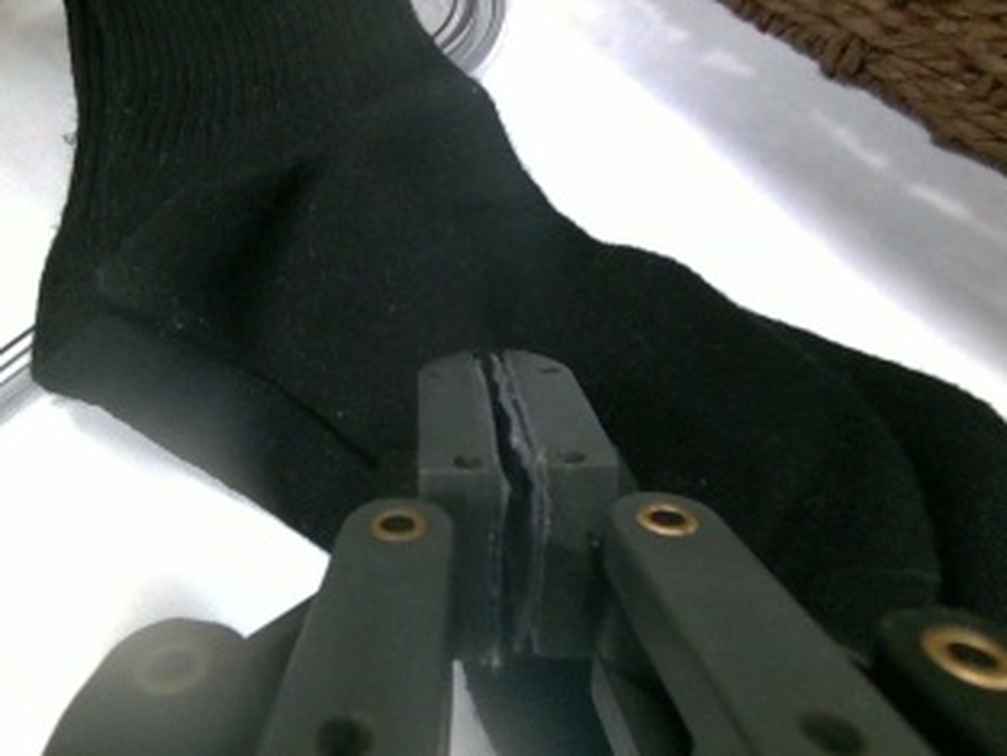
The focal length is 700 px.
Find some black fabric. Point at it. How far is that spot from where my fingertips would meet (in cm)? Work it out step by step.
Where the fingertips would meet: pixel (481, 409), depth ≈ 11.2 cm
Black fabric: pixel (316, 239), depth ≈ 13.6 cm
Ahead = object depth - fingertip depth = 13.6 - 11.2 = 2.4 cm
Right of the fingertips ≈ -3.0 cm
Down from the fingertips ≈ -3.2 cm
Total distance = sqrt(ahead^2 + right^2 + down^2) = sqrt(2.4^2 + (-3.0)^2 + (-3.2)^2) = 5.0 cm
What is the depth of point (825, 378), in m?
0.106
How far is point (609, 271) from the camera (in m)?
0.125
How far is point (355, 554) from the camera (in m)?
0.061
